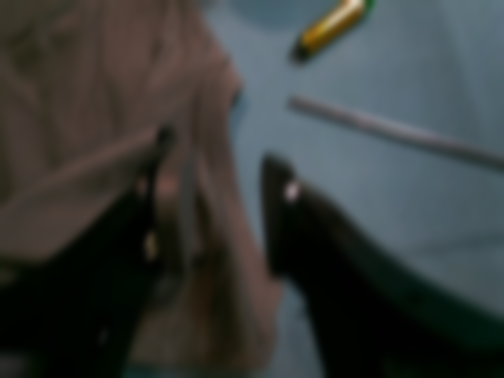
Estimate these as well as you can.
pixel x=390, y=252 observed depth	0.18 meters
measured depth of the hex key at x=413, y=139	0.19 meters
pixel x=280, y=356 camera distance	0.18 meters
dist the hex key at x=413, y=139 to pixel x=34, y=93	0.27 meters
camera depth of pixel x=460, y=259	0.18 meters
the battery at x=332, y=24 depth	0.19 meters
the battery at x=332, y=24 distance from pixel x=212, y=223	0.15 meters
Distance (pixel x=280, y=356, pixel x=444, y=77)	0.20 meters
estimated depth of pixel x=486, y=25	0.19 meters
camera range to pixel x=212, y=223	0.17 meters
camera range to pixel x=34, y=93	0.21 meters
